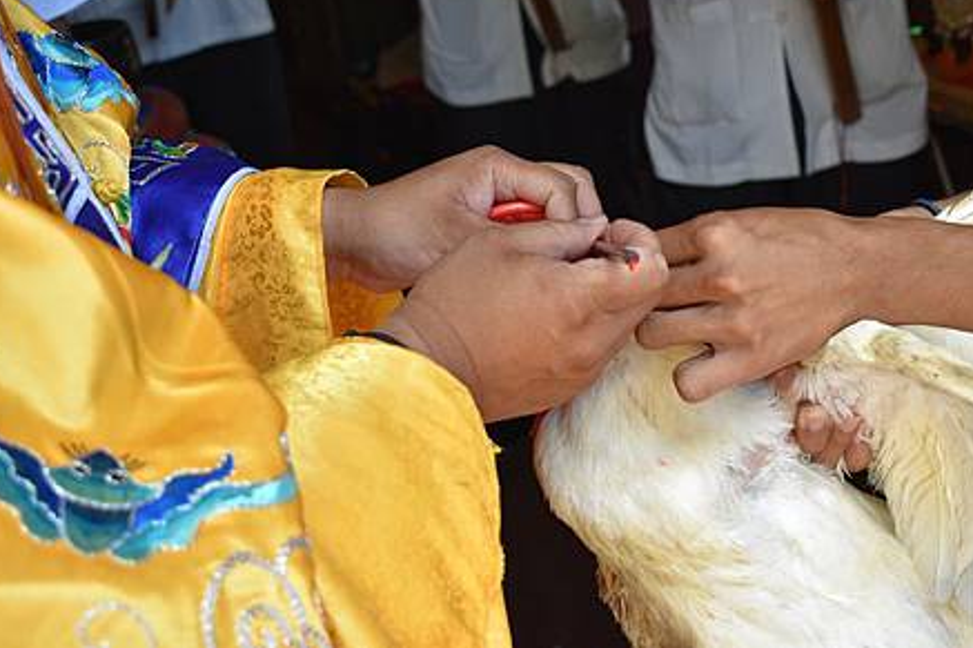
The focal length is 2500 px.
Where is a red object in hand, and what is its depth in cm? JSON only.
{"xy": [539, 214], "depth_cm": 142.4}
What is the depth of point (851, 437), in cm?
142.9
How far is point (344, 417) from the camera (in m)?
1.19
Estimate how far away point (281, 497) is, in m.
1.13
